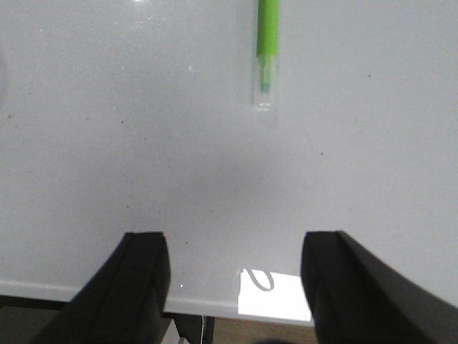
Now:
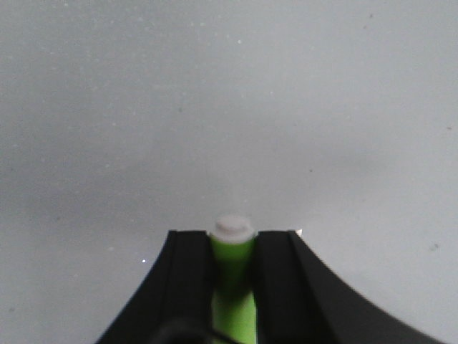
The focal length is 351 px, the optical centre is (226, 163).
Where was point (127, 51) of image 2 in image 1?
out of view
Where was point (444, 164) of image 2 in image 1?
out of view
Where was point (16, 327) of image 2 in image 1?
[151, 12]
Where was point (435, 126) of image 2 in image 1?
out of view
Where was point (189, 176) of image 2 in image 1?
out of view
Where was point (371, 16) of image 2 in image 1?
out of view
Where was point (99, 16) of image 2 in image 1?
out of view
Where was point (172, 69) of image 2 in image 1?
out of view
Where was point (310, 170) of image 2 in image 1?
out of view
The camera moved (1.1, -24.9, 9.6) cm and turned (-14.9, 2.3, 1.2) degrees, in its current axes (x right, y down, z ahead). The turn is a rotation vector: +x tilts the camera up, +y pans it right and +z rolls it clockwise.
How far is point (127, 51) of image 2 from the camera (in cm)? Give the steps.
Same point in image 1: out of view, so can't triangulate
Depth by eye: about 12.6 cm
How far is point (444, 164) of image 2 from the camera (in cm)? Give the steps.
Same point in image 1: out of view, so can't triangulate
Depth by eye: about 14.3 cm
